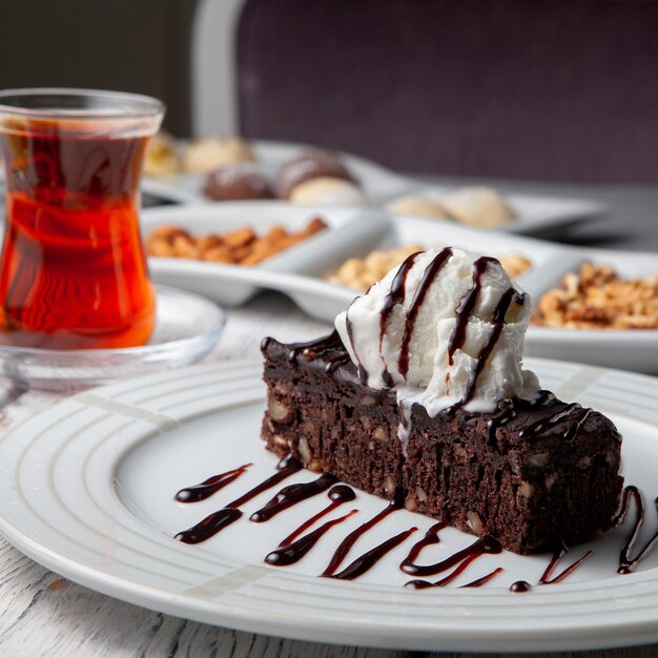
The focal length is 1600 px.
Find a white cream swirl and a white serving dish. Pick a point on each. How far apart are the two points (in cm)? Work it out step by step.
White cream swirl: pixel (443, 332), depth: about 45.5 cm
White serving dish: pixel (388, 190), depth: about 88.9 cm
Gap in the image plane: about 7.8 cm
Depth gap = 88.9 - 45.5 = 43.4 cm
Straight-line distance = sqrt(gap in the image plane^2 + depth gap^2) = sqrt(7.8^2 + 43.4^2) = 44.1 cm
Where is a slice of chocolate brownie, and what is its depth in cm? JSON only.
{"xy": [448, 450], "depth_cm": 45.7}
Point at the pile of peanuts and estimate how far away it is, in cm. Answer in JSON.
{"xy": [394, 258], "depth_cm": 66.6}
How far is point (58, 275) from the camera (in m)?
0.549
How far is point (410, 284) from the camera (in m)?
0.463
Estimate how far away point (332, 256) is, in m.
0.681
